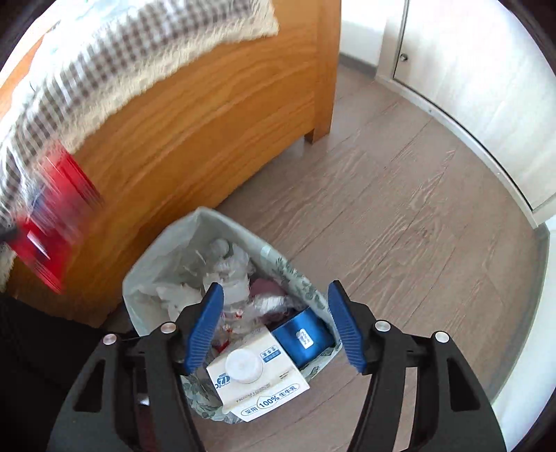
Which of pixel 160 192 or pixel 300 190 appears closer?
pixel 160 192

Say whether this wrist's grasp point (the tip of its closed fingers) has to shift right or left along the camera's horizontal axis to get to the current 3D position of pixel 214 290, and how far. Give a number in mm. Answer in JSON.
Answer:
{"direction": "left", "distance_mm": 33}

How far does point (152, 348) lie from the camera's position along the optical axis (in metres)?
0.058

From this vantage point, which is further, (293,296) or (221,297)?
(293,296)

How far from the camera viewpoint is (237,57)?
0.210 meters

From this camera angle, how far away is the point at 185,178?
320 millimetres

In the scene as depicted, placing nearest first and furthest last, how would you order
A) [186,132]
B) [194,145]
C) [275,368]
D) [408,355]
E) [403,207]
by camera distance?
[408,355]
[275,368]
[186,132]
[194,145]
[403,207]

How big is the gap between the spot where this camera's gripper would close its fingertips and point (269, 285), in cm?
19.1

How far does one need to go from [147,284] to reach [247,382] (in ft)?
0.738

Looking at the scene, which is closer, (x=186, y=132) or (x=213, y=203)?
(x=186, y=132)

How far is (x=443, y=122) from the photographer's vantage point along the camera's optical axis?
534 millimetres

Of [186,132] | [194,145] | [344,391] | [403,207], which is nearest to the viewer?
[186,132]

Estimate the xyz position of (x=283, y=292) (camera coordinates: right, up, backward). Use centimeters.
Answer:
(1.0, -8.9, -29.9)

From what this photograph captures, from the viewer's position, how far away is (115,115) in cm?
15.7

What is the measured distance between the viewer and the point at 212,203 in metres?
0.424

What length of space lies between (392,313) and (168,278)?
1.430 ft

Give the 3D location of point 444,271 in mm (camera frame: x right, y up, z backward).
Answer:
(401, -97, -388)

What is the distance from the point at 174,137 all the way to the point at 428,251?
0.551 metres

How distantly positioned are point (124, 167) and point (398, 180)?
0.579m

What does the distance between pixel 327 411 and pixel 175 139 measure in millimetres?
561

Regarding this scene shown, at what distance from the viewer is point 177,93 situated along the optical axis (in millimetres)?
197

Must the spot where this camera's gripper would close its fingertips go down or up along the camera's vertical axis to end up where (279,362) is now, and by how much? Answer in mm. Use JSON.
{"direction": "down", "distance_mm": 70}

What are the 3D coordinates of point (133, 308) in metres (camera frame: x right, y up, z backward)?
(-0.199, -0.109, -0.236)

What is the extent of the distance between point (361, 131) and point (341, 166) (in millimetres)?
158

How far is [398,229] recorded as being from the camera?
1.440 ft

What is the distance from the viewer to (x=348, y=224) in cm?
45.8

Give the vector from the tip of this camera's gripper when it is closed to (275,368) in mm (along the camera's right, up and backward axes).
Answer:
(-2, -73, -17)
